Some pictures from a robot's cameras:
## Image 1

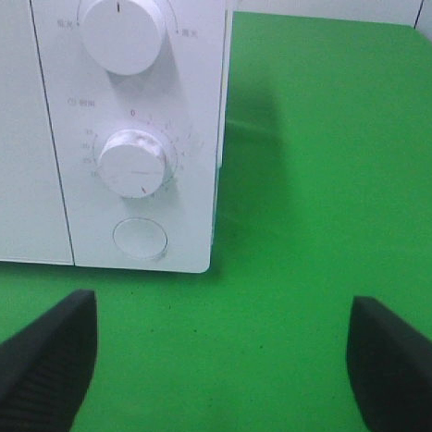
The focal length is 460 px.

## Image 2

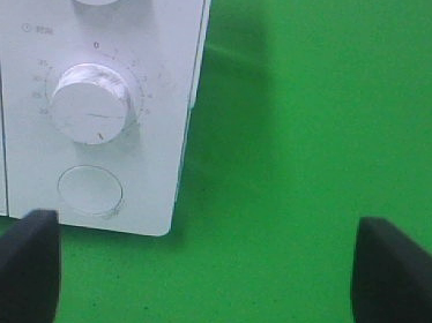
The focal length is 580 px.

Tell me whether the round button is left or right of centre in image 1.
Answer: Left
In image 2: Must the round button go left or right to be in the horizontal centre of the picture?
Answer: Right
